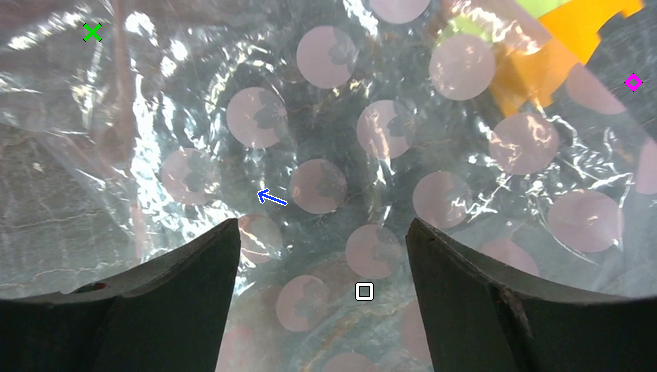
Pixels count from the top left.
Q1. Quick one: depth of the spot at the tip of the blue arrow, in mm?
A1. 191

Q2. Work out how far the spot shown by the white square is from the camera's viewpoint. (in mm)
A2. 190

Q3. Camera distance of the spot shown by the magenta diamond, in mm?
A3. 183

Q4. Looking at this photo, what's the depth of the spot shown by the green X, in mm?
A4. 192

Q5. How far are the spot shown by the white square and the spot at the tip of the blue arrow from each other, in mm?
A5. 81

